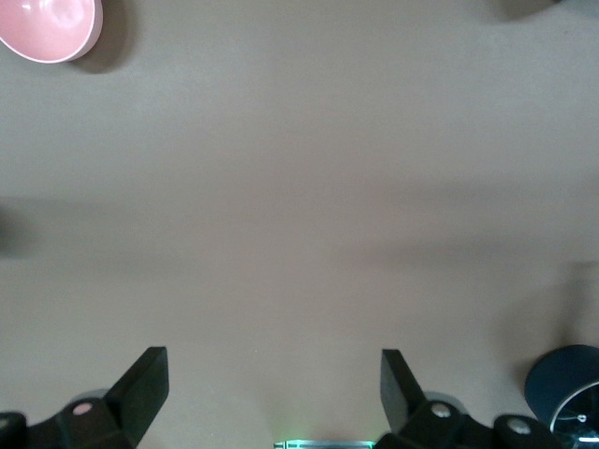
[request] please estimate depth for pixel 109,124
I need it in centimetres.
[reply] 50.9
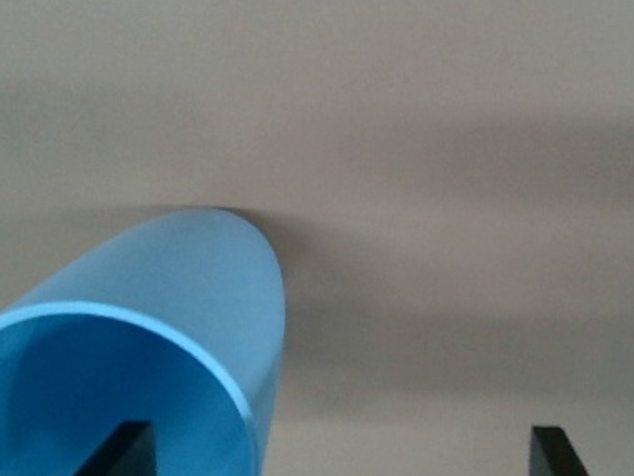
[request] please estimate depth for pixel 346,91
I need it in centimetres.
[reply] 22.7
